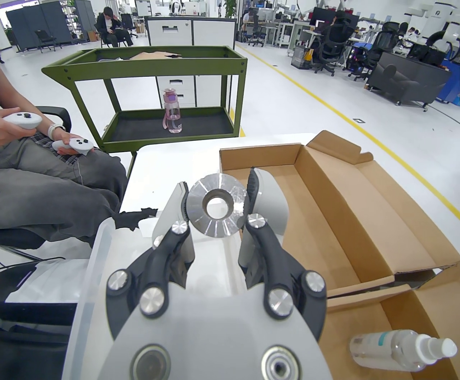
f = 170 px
[request] If the rule is 'grab the white bottle near x=364, y=346 unless it is closer to the camera than the metal disc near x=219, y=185', should the white bottle near x=364, y=346 be grabbed?
[reply] Yes
[request] If the white bottle near x=364, y=346 started tipping sideways toward the metal disc, which side of the white bottle near x=364, y=346, right or left as the camera sees it, would need a brace?
[reply] Left
[request] If this photo were flipped left-to-right, on which side would the white bottle near x=364, y=346 appear, right or left?
[reply] Left
[request] With equal real widths, which would appear narrower in the image: the white bottle near x=364, y=346 or the metal disc?
[reply] The white bottle
